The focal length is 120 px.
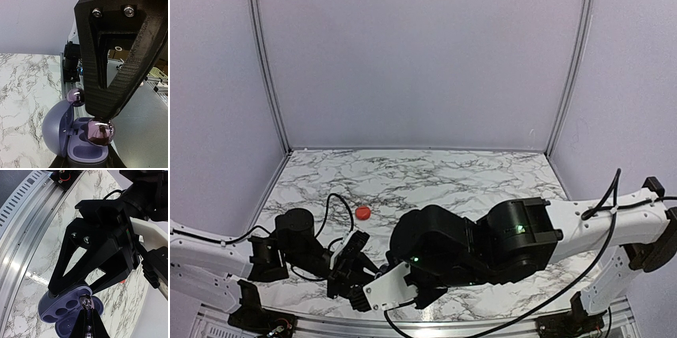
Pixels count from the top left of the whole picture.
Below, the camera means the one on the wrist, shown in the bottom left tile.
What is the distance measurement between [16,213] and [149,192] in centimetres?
27.3

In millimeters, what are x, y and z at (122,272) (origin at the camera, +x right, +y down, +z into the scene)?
(44, 21, 131)

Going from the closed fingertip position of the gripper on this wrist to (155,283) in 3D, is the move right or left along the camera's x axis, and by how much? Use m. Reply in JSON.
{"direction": "right", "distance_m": 0.060}

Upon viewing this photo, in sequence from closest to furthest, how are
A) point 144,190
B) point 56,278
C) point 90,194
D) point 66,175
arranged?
1. point 56,278
2. point 144,190
3. point 66,175
4. point 90,194

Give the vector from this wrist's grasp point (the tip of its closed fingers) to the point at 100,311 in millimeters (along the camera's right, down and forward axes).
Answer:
(12, 7, 20)

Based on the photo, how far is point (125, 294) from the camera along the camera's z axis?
0.516m

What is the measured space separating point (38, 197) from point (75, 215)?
0.119 m

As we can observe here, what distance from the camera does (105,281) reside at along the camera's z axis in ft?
0.432

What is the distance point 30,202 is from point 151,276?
294mm

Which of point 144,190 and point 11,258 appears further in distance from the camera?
point 11,258

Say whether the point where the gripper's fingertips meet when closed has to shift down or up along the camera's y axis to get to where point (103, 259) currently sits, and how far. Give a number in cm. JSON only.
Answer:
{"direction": "up", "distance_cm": 4.6}

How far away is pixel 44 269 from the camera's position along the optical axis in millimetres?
290

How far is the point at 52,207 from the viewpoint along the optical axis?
11.73 inches

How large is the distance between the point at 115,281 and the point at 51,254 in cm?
20.6

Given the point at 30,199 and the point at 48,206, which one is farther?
the point at 48,206

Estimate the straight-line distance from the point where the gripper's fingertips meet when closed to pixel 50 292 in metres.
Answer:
0.045

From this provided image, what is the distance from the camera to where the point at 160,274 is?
76 mm

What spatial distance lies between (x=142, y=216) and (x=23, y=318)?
0.332 m

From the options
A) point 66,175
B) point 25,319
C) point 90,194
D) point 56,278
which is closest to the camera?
point 56,278

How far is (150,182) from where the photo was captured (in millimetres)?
140

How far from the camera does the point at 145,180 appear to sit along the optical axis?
0.469ft

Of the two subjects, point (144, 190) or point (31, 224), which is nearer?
point (144, 190)

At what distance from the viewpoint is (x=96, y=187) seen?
1.287 ft

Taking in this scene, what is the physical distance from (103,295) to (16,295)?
0.973 feet

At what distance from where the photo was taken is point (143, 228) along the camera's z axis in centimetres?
10.4

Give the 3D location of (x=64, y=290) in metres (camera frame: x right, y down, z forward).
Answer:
(-0.018, 0.035, 0.110)

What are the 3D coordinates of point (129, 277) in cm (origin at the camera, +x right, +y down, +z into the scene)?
(21.5, 10.9, 53.1)
